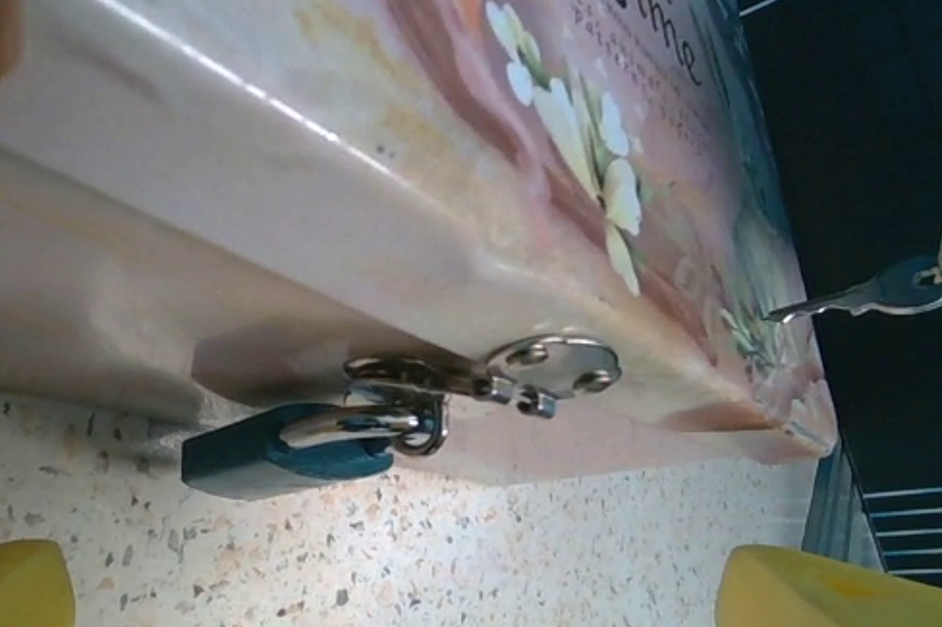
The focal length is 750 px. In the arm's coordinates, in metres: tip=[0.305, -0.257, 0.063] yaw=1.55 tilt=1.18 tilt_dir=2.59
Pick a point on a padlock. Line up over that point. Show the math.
Padlock: at (282, 450)
Spot straight below the gripper: (147, 600)
Gap right in the picture ~ -0.007 m (measured parallel to the ground, though from here the point appears right of the landing spot)
Gap up in the picture ~ 0.018 m
Picture right, in the arm's axes = (cos(yaw), sin(yaw)) = (cos(1.55), sin(1.55)) = (0.021, 1.000)
Picture up, in the arm's axes = (-sin(yaw), cos(yaw)) = (-1.000, 0.021)
Move = gap right * picture right + gap up * picture up = -0.007 * (0.021, 1.000) + 0.018 * (-1.000, 0.021) = (-0.018, -0.007) m
Goal = tip + move = (0.305, -0.257) + (-0.018, -0.007) = (0.287, -0.264) m
Length of the move = sqrt((-0.018)**2 + (-0.007)**2) = 0.019 m
Lined up before the move (within 0.02 m)? 0.019 < 0.02, so yes
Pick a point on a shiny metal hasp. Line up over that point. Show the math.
Shiny metal hasp: at (508, 371)
Spot straight below the gripper: (147, 600)
Gap right in the picture ~ -0.005 m (measured parallel to the ground, though from here the point appears right of the landing spot)
Gap up in the picture ~ 0.022 m
Picture right, in the arm's axes = (cos(yaw), sin(yaw)) = (cos(1.55), sin(1.55)) = (0.021, 1.000)
Picture up, in the arm's axes = (-sin(yaw), cos(yaw)) = (-1.000, 0.021)
Move = gap right * picture right + gap up * picture up = -0.005 * (0.021, 1.000) + 0.022 * (-1.000, 0.021) = (-0.022, -0.005) m
Goal = tip + move = (0.305, -0.257) + (-0.022, -0.005) = (0.283, -0.262) m
Length of the move = sqrt((-0.022)**2 + (-0.005)**2) = 0.023 m
Lined up before the move (within 0.02 m)? 0.023 >= 0.02, so no
